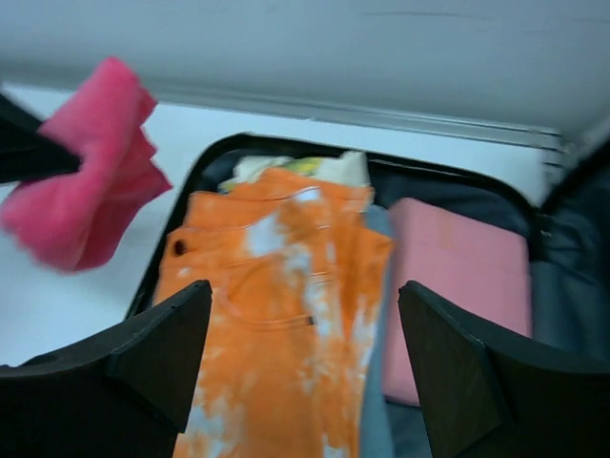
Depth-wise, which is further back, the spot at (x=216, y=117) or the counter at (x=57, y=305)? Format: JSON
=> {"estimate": "spot at (x=216, y=117)"}
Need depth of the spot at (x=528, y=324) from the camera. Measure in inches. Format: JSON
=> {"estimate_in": 14.0}
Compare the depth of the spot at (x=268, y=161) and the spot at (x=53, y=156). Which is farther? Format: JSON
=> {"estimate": "spot at (x=268, y=161)"}
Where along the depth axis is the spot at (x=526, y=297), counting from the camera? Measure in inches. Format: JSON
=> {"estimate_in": 14.4}
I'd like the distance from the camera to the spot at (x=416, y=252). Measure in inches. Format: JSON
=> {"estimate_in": 13.7}
